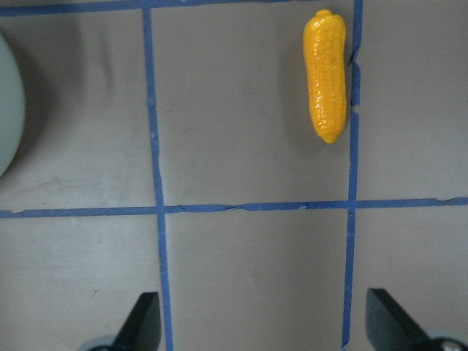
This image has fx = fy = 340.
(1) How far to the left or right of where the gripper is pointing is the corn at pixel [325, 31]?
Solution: right by 3.1 inches
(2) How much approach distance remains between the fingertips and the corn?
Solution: approx. 7.9 inches
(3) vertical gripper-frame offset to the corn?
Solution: up by 7.4 inches
